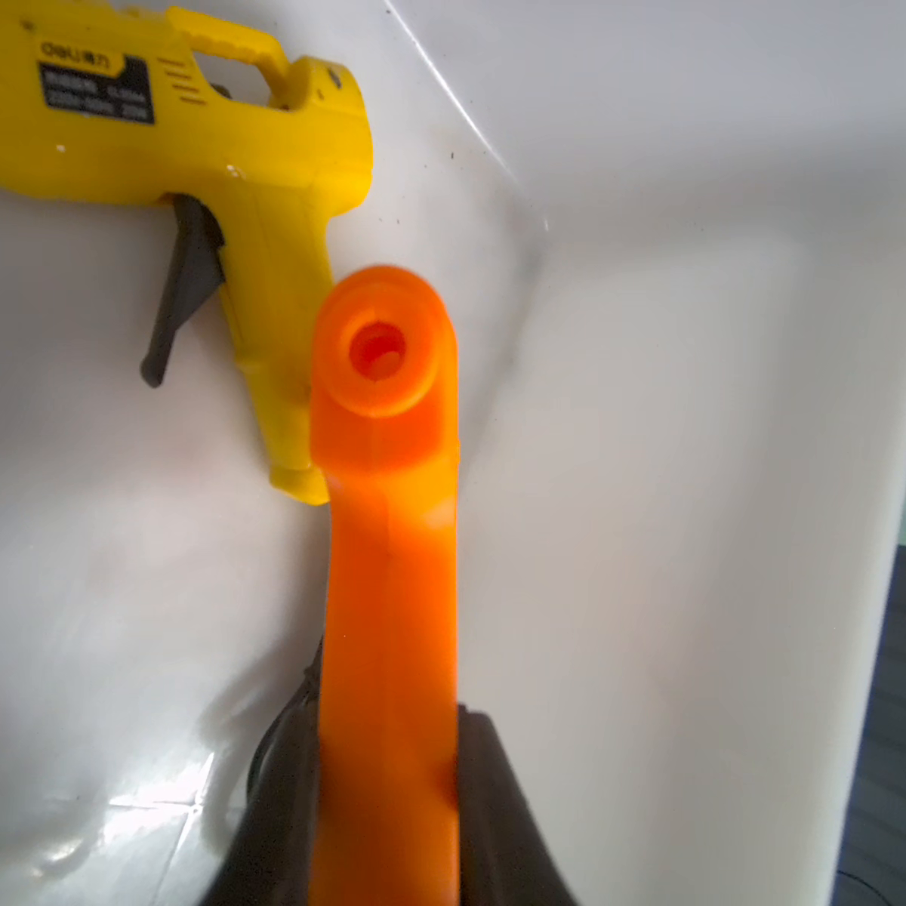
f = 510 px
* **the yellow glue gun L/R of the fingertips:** Left
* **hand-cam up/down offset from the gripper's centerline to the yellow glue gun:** Up 100 millimeters
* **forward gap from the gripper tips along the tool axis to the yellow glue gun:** 51 millimeters
